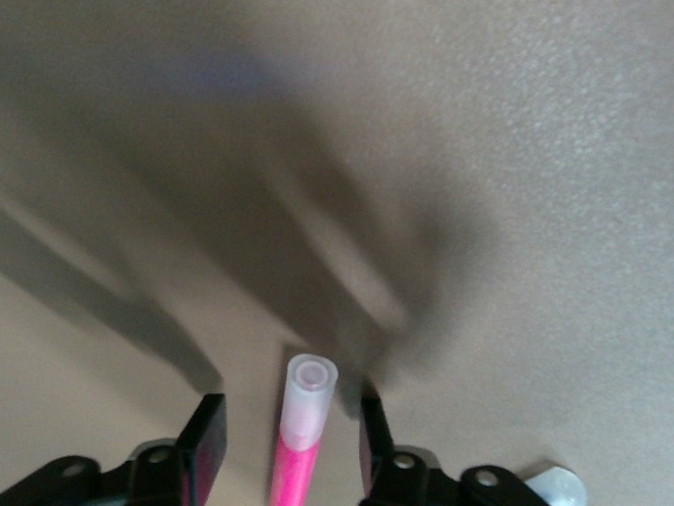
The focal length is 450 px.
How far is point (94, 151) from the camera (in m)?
0.100
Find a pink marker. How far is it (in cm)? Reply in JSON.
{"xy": [310, 373], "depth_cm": 13.5}
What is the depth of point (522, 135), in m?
0.083
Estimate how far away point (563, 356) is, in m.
0.120
